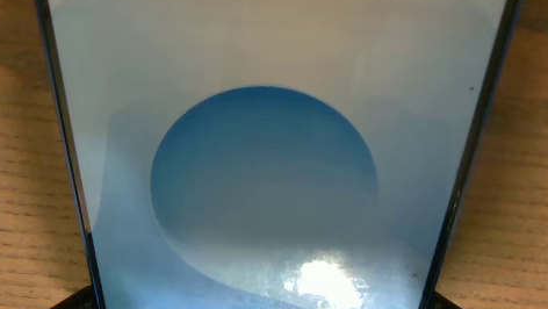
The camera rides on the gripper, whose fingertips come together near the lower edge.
Q1. Work out how much the end effector should move sideways and vertically to point at the phone @ (x=260, y=164).
(A) right 0 centimeters, up 4 centimeters
(B) right 0 centimeters, down 4 centimeters
A1. A

